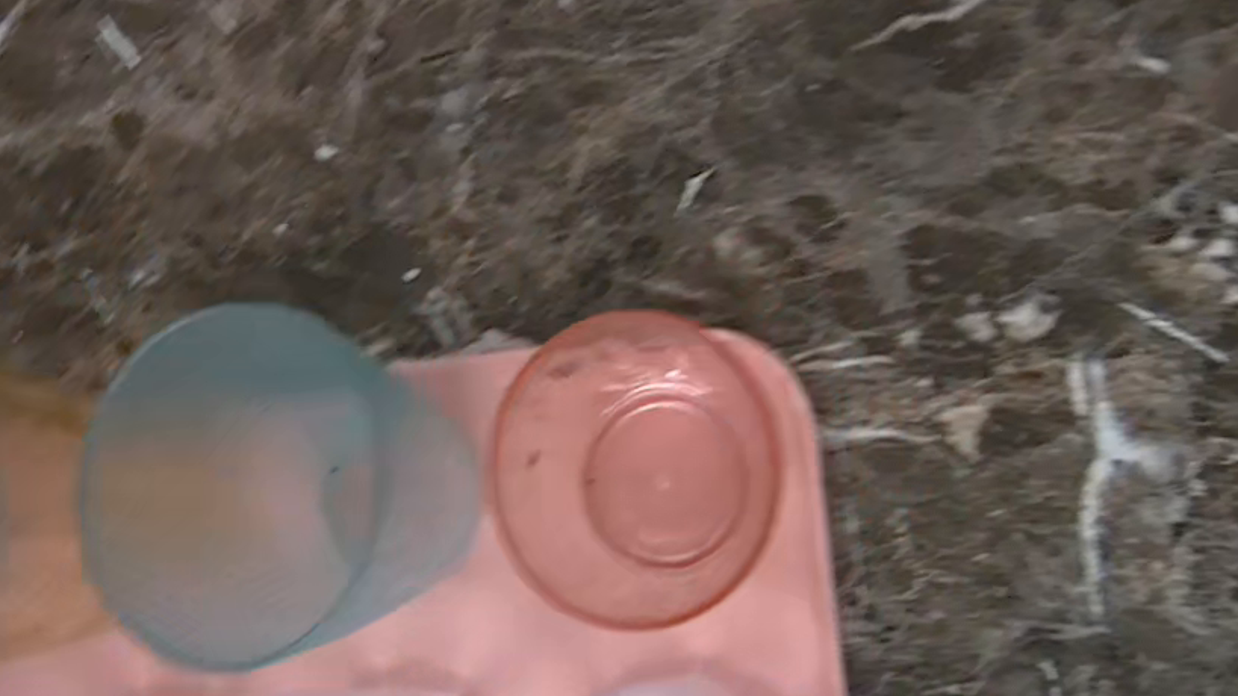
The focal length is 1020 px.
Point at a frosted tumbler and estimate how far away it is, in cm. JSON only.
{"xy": [285, 486], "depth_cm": 23.4}
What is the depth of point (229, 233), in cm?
38.0
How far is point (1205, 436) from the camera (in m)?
0.293
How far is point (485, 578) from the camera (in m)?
0.334
